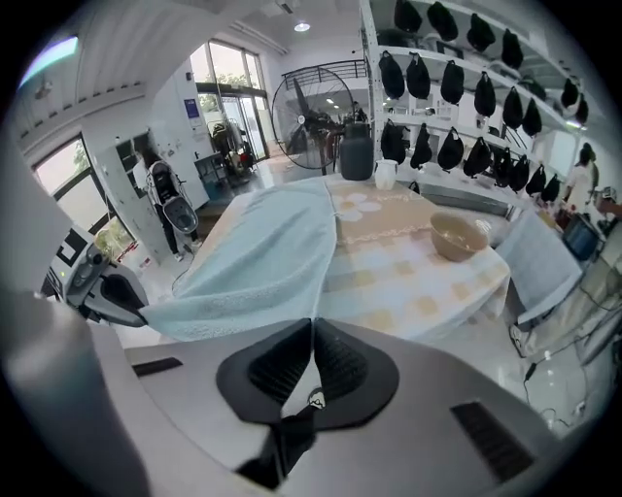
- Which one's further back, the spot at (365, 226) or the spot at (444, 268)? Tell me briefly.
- The more distant is the spot at (365, 226).
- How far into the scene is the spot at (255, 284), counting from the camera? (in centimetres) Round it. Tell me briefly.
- About 23 cm from the camera.
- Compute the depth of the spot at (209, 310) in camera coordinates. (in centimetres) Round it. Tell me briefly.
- Around 20 cm.
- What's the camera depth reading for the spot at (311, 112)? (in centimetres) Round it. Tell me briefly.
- About 86 cm from the camera.
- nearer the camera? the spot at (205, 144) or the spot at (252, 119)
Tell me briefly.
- Should be the spot at (205, 144).
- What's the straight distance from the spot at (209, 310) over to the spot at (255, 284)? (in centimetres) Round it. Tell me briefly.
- Best guess: 9 cm.
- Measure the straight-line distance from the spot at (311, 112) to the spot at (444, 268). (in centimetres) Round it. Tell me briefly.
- My estimate is 126 cm.
